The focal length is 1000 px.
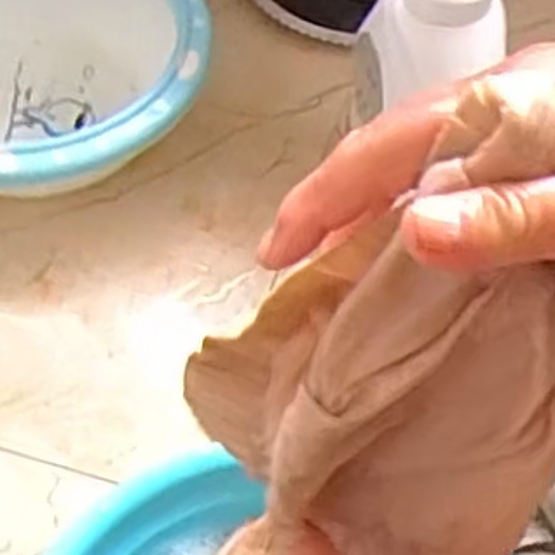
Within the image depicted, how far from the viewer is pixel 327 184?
0.925ft

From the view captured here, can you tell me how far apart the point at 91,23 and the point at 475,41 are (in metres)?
0.41

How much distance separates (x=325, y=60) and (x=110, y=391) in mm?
383

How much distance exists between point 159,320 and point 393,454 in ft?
1.54

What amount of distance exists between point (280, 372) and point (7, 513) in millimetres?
393

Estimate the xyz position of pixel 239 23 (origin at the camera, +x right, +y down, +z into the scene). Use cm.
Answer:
(-3.4, -23.8, 98.0)

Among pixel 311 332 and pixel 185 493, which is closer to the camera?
pixel 311 332

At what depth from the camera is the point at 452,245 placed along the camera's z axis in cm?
24.8

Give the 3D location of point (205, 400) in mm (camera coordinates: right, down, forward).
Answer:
(-31, 52, 425)

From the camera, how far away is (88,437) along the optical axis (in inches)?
28.87

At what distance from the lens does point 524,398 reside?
298 millimetres

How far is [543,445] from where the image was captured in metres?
0.31

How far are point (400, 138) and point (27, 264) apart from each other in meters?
0.60

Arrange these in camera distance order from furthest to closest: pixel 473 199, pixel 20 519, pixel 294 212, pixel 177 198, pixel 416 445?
pixel 177 198 > pixel 20 519 > pixel 416 445 > pixel 294 212 > pixel 473 199

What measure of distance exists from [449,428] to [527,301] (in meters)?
0.06

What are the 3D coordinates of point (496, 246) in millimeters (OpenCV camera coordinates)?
(55, -8, 250)

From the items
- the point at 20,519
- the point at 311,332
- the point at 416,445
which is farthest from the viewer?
the point at 20,519

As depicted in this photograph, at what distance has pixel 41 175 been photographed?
0.77 meters

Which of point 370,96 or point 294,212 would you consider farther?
point 370,96

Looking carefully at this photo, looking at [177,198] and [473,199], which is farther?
[177,198]

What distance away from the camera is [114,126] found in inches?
30.81

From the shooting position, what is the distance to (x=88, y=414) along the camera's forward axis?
745 mm

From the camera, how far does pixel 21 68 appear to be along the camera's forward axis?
3.076 feet
